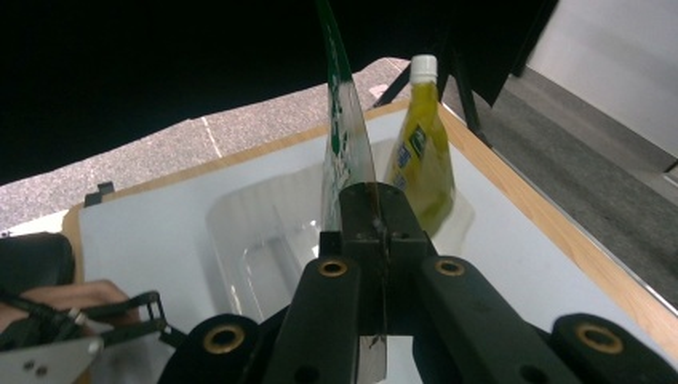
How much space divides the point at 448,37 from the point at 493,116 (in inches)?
16.89

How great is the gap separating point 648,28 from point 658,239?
74.0cm

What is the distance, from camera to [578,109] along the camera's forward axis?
153.5cm

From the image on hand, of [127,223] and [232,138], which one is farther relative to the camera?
[232,138]

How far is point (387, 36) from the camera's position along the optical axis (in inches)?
58.14

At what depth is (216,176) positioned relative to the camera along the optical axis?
0.477 meters

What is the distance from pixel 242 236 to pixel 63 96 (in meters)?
0.991

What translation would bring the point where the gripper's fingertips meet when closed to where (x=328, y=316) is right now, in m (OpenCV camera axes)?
(-0.010, 0.014, -0.055)

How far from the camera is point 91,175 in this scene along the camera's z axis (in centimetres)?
132.1

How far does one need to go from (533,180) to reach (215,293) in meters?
1.309

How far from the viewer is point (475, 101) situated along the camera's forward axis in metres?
1.620

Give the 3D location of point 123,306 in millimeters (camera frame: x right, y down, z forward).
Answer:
(-164, 88, 263)

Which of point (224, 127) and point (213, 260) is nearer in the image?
point (213, 260)

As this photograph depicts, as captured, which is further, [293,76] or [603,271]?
[293,76]

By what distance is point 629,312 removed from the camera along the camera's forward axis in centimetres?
38.1

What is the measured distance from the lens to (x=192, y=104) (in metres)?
1.258

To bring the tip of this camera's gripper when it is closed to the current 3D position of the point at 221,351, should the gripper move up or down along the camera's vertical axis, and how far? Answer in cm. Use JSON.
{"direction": "down", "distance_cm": 1.8}

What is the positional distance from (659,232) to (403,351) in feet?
4.397

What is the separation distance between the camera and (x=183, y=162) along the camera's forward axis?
137.1 centimetres

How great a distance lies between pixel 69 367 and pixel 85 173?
137.1 cm

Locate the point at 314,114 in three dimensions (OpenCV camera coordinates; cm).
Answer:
(-10.8, -34.7, 156.6)

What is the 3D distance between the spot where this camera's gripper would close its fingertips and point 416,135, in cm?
17.8

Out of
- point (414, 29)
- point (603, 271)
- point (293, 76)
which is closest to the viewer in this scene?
point (603, 271)

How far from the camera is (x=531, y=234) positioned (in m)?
0.423

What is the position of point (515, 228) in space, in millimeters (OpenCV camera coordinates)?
(219, 45, 428)

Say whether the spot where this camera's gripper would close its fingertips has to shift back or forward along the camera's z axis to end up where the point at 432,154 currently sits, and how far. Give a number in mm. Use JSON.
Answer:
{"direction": "forward", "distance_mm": 136}

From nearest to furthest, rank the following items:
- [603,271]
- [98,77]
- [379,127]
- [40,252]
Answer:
[40,252]
[603,271]
[379,127]
[98,77]
